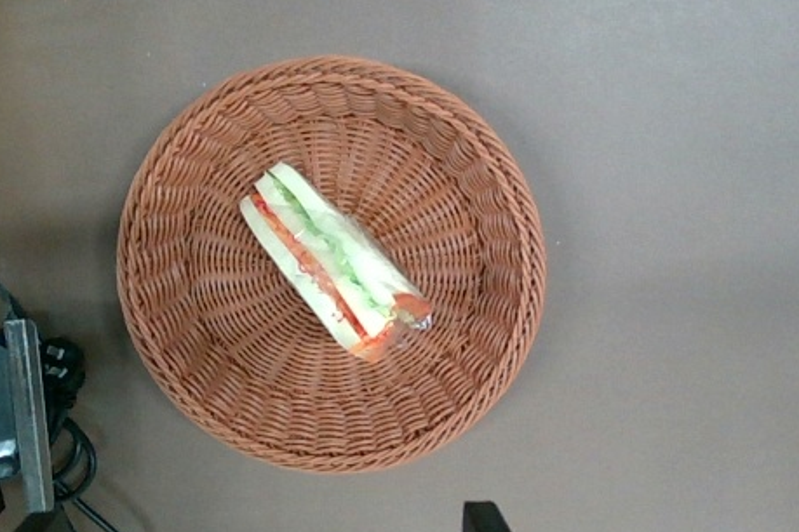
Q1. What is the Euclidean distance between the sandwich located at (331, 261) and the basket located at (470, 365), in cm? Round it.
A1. 15 centimeters

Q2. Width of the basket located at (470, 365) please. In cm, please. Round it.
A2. 29 centimeters

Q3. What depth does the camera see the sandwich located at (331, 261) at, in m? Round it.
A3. 0.41 meters

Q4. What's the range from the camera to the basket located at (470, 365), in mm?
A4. 495 millimeters

